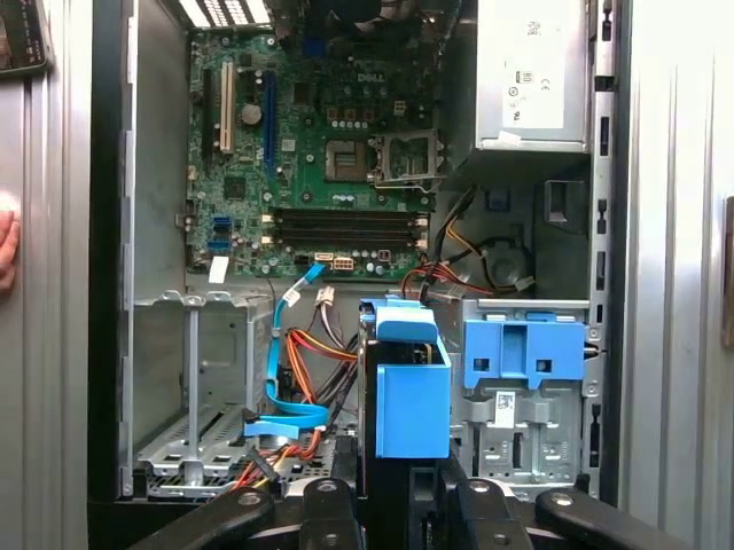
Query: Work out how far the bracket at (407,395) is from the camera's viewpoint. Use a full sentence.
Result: The estimated depth of the bracket at (407,395) from the camera is 11.7 cm.
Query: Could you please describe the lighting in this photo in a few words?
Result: Bright and fairly even
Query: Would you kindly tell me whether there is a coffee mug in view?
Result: No, there is no coffee mug in view.
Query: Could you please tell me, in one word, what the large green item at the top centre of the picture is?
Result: Motherboard
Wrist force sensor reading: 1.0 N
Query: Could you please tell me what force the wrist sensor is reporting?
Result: It reads 1.0 N
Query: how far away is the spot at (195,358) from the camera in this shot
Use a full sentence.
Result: The image puts the spot at (195,358) at a depth of 31.7 cm.
